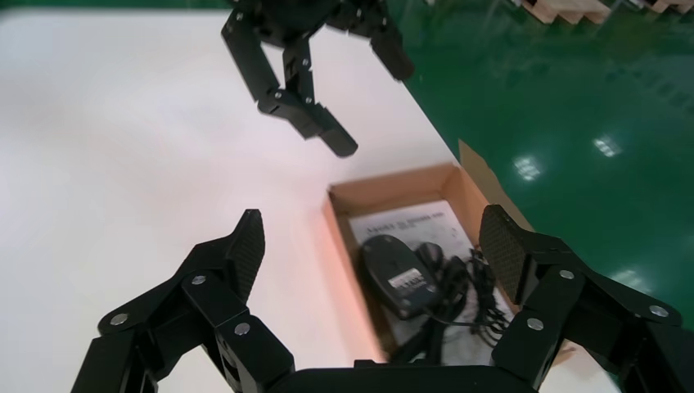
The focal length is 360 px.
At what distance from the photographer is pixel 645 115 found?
217.4 centimetres

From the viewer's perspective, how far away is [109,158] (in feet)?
1.297

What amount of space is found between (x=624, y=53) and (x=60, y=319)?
11.447 ft

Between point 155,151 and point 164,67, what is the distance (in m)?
0.159

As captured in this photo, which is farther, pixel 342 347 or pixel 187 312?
pixel 342 347

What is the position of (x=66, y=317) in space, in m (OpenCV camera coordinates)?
(-0.242, 0.100, 0.303)

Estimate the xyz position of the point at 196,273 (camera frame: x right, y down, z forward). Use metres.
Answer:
(-0.045, 0.021, 0.104)

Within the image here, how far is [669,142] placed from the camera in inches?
80.58

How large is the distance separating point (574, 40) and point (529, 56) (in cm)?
50.9

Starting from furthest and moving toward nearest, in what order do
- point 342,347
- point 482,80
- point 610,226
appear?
point 482,80 > point 610,226 > point 342,347

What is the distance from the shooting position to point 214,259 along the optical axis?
111 mm

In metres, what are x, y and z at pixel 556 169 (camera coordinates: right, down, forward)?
(1.028, -0.152, 1.764)

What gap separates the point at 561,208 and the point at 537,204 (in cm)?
11.6

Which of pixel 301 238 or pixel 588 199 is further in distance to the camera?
pixel 588 199

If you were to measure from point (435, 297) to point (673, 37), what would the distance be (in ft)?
11.903

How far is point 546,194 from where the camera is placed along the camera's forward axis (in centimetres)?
164.6

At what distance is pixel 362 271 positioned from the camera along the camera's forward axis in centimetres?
37.6

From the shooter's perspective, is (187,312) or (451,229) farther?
(451,229)

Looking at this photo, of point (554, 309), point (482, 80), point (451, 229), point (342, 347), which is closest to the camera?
point (554, 309)

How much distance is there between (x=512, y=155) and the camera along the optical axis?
1789 mm

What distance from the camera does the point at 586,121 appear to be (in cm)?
204.6

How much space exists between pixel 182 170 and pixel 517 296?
387mm

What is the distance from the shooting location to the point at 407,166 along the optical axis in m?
0.505
